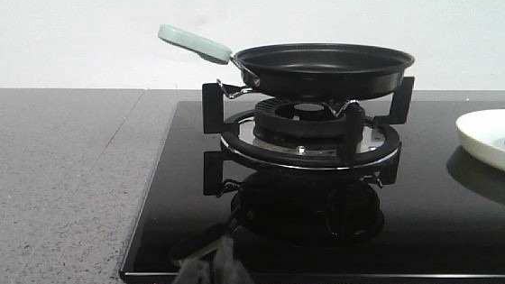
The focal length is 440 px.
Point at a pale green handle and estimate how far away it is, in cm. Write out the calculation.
Pixel: (209, 49)
Endpoints: (158, 29), (229, 58)
Size in pixels = √((229 − 158)² + (58 − 29)²) = 77 px
True size ≈ 6.3 cm
Depth = focal length × true size ÷ size in pixels = 440 × 6.3 ÷ 77 = 36.0 cm
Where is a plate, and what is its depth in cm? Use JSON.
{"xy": [482, 129], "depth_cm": 46.1}
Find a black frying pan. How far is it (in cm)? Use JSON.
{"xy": [337, 77], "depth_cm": 35.4}
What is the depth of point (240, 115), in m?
0.502
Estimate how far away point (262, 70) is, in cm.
37.6
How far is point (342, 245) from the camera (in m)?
0.284
